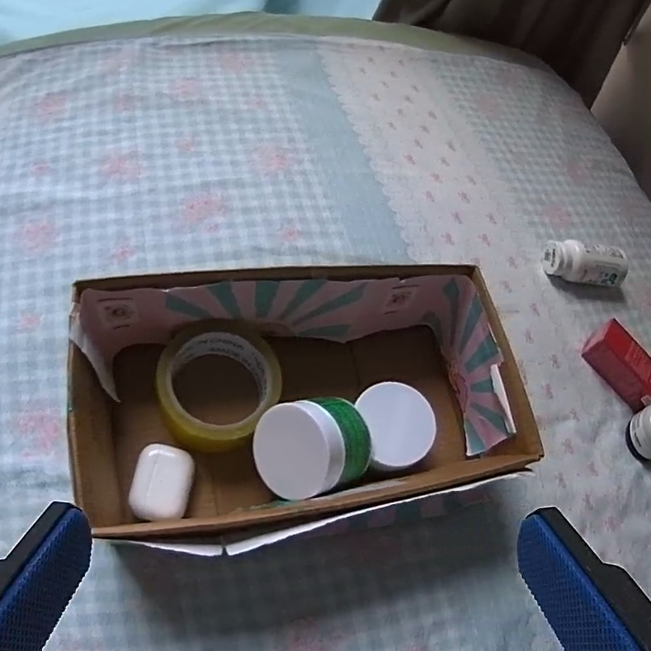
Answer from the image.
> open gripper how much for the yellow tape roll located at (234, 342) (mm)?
Roughly 94 mm.
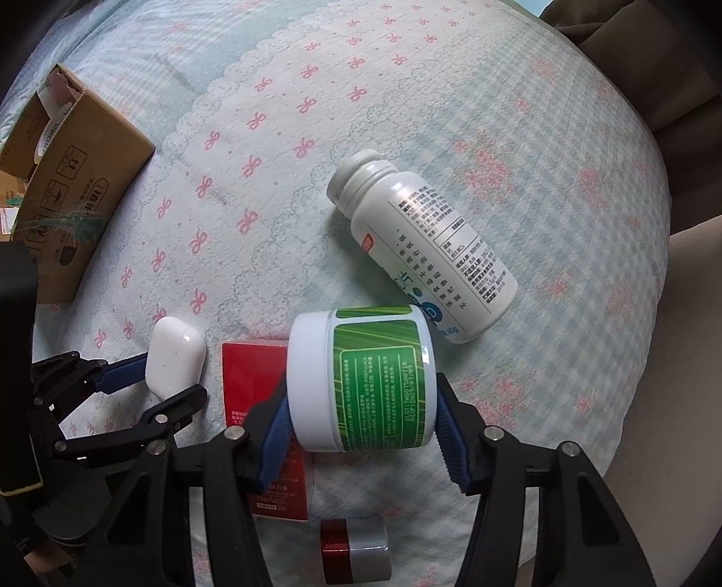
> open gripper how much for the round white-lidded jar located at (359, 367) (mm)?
Roughly 55 mm.
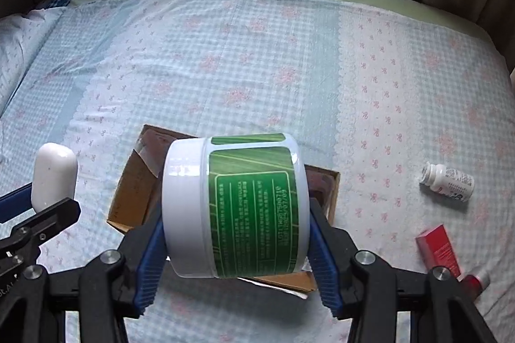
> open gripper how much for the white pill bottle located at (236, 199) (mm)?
Roughly 54 mm.
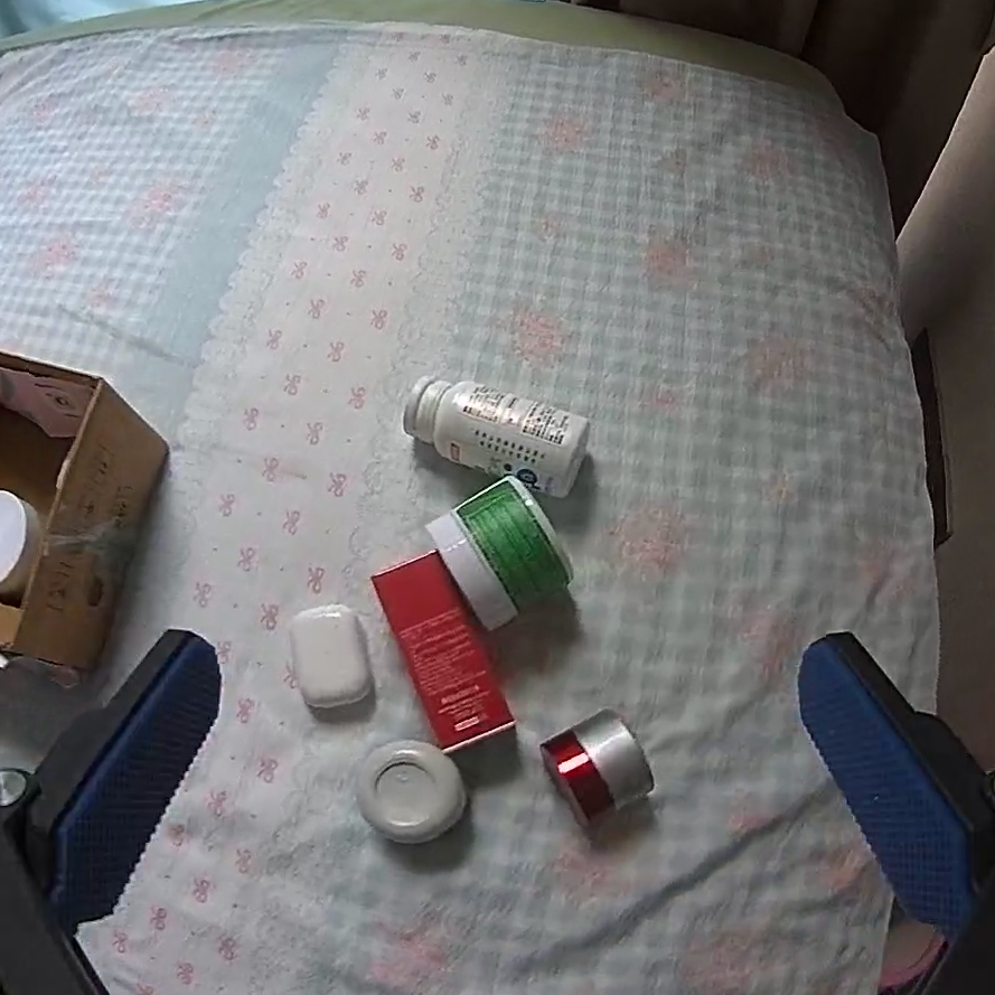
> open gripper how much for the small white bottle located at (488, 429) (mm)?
Roughly 47 mm.
